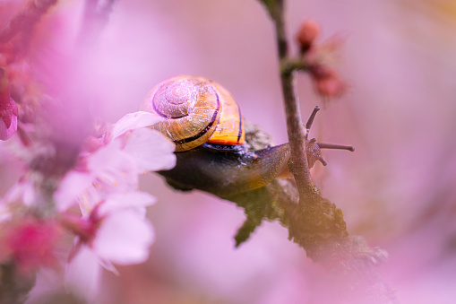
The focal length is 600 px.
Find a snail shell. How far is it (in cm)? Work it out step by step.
Pixel: (195, 112)
Edge pixels: (147, 95), (244, 132)
Span in pixels = sqrt((244 - 147)^2 + (132 - 95)^2) = 104 px
Physical span: about 2.2 cm
Depth = focal length * physical span / span in pixels = 600 * 2.2 / 104 = 12.7 cm
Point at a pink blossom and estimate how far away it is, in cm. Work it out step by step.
Pixel: (117, 162)
Edge pixels: (57, 205), (159, 133)
Span in pixels = sqrt((159 - 57)^2 + (205 - 133)^2) = 125 px
Physical span: about 2.2 cm
Depth = focal length * physical span / span in pixels = 600 * 2.2 / 125 = 10.6 cm
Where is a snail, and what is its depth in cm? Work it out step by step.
Pixel: (215, 140)
Edge pixels: (145, 99), (287, 176)
Span in pixels = sqrt((287 - 145)^2 + (176 - 99)^2) = 162 px
Physical span: about 3.6 cm
Depth = focal length * physical span / span in pixels = 600 * 3.6 / 162 = 13.3 cm
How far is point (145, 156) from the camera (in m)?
0.103
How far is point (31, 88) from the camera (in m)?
0.104
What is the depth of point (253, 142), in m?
0.142
